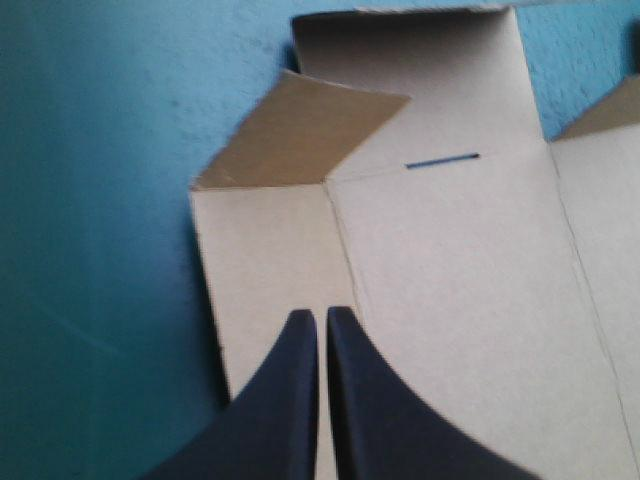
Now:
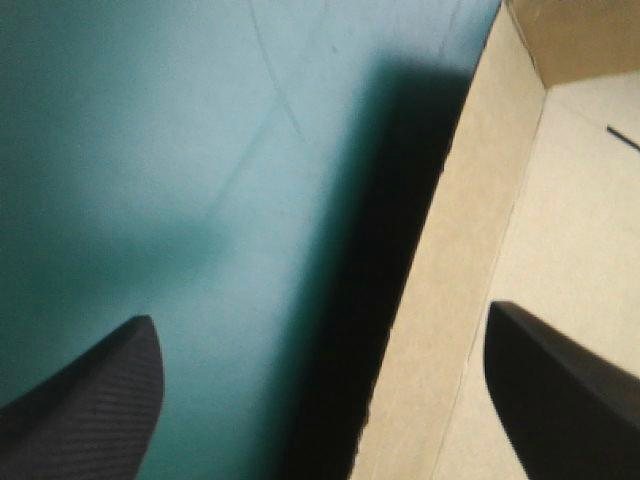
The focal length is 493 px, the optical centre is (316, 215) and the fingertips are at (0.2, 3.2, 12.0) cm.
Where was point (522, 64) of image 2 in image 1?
[264, 198]
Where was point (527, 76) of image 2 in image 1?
[280, 198]
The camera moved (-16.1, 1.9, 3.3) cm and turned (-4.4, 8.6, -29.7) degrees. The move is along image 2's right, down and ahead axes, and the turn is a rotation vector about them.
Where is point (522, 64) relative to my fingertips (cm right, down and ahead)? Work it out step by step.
In image 1: (264, 198)
Lens distortion: small
With the camera's turn undone = (264, 198) rotated by (4.4, -8.6, 29.7) degrees = (216, 117)
Parallax in x = 216 - 522 = -306 px
Pixels from centre = 216 - 316 = -100 px
Depth = (focal length * move right - pixels from centre * move ahead) / parallax = (493 * (-16.1) - (-100) * 3.3) / (-306) = (-7937.3 - (-330)) / (-306) = -7607.3 / (-306) = 24.9 cm
Right of the camera ≈ 10.3 cm
Down from the camera ≈ -7.5 cm
From the fingertips = (right, down, depth) - fingertips = (10.3, -7.5, 24.9) - (0.2, 3.2, 12.0) = (10.1, -10.7, 12.9) cm
Is that point where the fingertips would close? no
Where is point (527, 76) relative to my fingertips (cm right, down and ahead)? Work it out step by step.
In image 1: (280, 198)
Lens distortion: small
With the camera's turn undone = (280, 198) rotated by (4.4, -8.6, 29.7) degrees = (230, 126)
Parallax in x = 230 - 527 = -297 px
Pixels from centre = 230 - 316 = -86 px
Depth = (focal length * move right - pixels from centre * move ahead) / parallax = (493 * (-16.1) - (-86) * 3.3) / (-297) = (-7937.3 - (-283.8)) / (-297) = -7653.5 / (-297) = 25.8 cm
Right of the camera ≈ 10.9 cm
Down from the camera ≈ -7.2 cm
From the fingertips = (right, down, depth) - fingertips = (10.9, -7.2, 25.8) - (0.2, 3.2, 12.0) = (10.7, -10.4, 13.8) cm
Is that point where the fingertips would close? no
